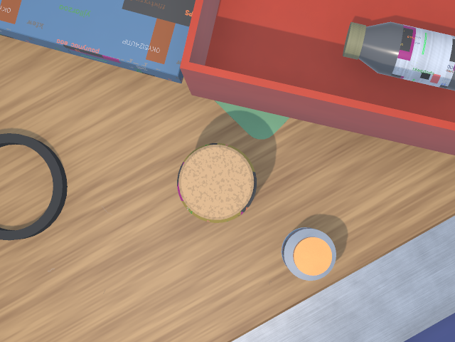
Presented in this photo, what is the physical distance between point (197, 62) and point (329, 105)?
0.406 feet

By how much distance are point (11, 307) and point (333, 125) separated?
0.325 meters

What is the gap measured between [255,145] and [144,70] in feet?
0.386

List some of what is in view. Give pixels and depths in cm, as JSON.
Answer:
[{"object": "bottle", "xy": [308, 254], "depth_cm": 78.2}]

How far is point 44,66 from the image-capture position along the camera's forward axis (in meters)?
0.887

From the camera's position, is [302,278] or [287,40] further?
[287,40]

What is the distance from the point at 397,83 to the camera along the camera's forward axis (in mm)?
878

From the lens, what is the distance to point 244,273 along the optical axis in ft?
2.878

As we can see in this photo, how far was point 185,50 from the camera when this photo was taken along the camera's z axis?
0.713 meters

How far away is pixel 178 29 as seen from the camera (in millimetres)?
834

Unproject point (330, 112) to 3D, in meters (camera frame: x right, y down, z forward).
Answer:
(0.080, -0.045, 0.774)

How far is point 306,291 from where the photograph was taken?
2.873ft

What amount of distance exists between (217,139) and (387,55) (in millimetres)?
165

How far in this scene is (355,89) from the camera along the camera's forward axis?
878mm

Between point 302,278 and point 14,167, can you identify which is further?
point 14,167

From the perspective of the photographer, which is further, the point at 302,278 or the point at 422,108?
the point at 422,108

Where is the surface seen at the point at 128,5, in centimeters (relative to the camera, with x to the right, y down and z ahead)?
(-8.3, -13.9, 83.6)

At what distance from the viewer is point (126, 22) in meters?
0.835
